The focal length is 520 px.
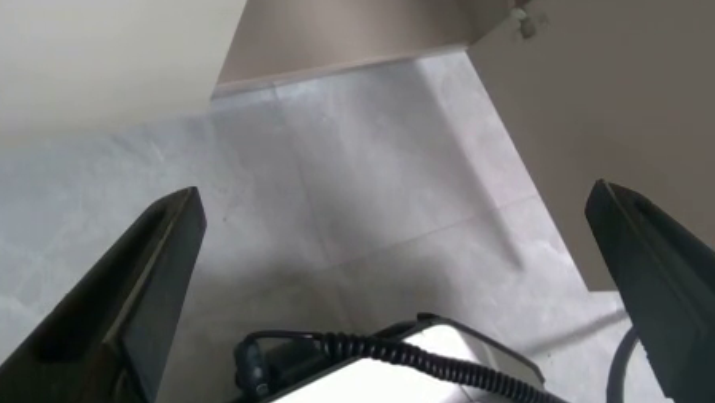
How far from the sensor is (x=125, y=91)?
45.2 centimetres

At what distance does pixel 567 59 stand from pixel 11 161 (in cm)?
63.9

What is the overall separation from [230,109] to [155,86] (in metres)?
0.221

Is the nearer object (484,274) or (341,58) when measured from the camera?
(341,58)

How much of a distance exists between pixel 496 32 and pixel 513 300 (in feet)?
1.346

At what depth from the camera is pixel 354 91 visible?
0.769m

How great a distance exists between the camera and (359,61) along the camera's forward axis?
63.0 cm

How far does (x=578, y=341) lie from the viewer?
867 millimetres

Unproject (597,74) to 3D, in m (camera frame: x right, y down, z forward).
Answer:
(0.267, -0.142, 0.579)

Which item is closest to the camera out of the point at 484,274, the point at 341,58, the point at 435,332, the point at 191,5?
the point at 191,5

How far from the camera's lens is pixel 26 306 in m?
0.554

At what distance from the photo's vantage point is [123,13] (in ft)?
1.125

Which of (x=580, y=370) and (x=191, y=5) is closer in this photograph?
(x=191, y=5)

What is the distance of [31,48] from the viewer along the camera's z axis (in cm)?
33.9

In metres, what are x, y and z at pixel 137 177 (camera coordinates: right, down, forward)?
(-0.266, -0.029, 0.624)

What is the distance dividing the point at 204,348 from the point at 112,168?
0.242 metres

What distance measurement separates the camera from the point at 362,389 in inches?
17.70

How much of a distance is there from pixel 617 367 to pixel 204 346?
702 millimetres

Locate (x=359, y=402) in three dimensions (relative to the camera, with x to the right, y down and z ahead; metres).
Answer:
(0.001, 0.176, 0.447)

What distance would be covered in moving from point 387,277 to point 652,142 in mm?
373

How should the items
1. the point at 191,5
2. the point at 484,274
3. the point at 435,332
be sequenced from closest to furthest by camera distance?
the point at 191,5
the point at 435,332
the point at 484,274

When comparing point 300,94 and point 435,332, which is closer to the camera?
point 435,332

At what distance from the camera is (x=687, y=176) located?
544 millimetres
